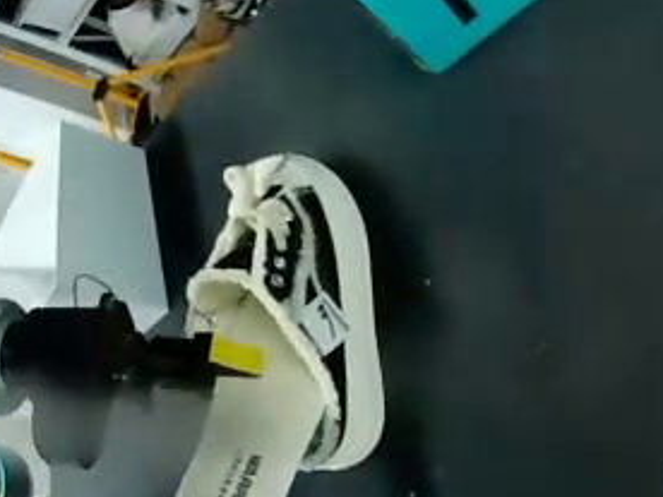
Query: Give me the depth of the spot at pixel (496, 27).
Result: 0.365 m
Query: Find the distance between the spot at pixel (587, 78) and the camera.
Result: 0.310 m
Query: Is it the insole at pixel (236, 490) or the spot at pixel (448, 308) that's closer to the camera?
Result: the insole at pixel (236, 490)
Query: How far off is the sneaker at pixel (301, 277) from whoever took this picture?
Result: 0.345 m
